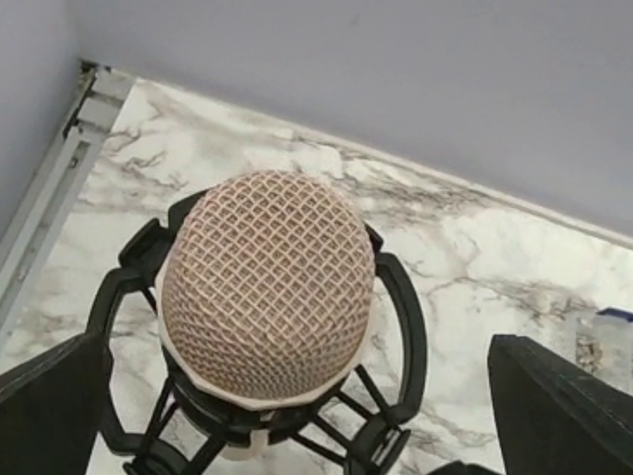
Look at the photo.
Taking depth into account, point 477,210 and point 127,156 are 292 millimetres apart.
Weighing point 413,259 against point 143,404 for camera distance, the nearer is point 143,404.
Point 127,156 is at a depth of 541 millimetres.
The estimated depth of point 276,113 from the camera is 588 millimetres.
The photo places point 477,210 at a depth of 579 millimetres.
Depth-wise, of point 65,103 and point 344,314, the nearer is point 344,314.
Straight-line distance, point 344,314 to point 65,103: 498 millimetres.
